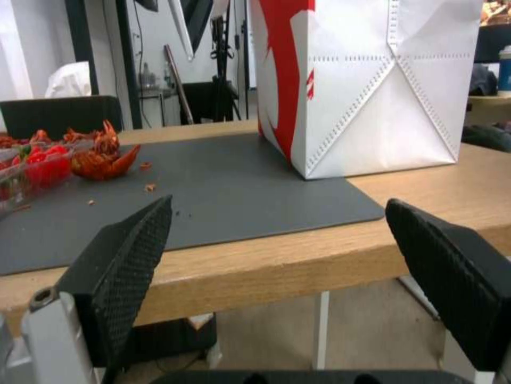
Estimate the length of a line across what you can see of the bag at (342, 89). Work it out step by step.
Physical span ≈ 26.5 cm
Edges: (257, 89), (467, 89)
Apparent span = 467 − 257 = 210 px
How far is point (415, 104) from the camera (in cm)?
28.6
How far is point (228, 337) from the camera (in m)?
1.17
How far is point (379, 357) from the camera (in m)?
1.05
